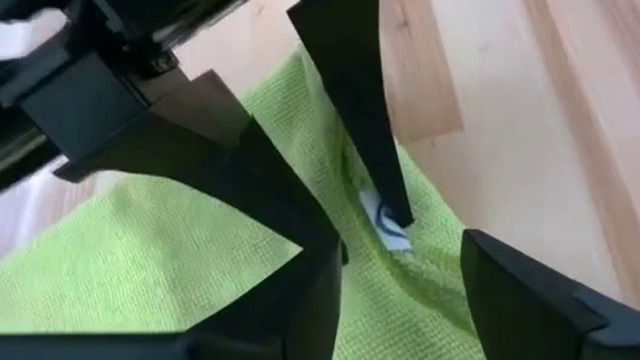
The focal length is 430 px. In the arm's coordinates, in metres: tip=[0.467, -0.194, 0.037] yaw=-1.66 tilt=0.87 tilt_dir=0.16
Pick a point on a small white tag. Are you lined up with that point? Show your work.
Small white tag: pixel (385, 220)
Going straight down, the gripper lands at: (417, 277)
Gap right in the picture ≈ -0.009 m
Gap up in the picture ≈ 0.018 m
Picture right, in the arm's axes = (cos(yaw), sin(yaw)) = (cos(-1.66), sin(-1.66)) = (-0.089, -0.996)
Picture up, in the arm's axes = (-sin(yaw), cos(yaw)) = (0.996, -0.089)
Move = gap right * picture right + gap up * picture up = -0.009 * (-0.089, -0.996) + 0.018 * (0.996, -0.089) = (0.019, 0.007) m
New position = tip + move = (0.467, -0.194) + (0.019, 0.007) = (0.486, -0.187) m
Length of the move = sqrt(0.019^2 + 0.007^2) = 0.02025 m
Lined up (within 0.02 m)? 0.02025 >= 0.02, so no
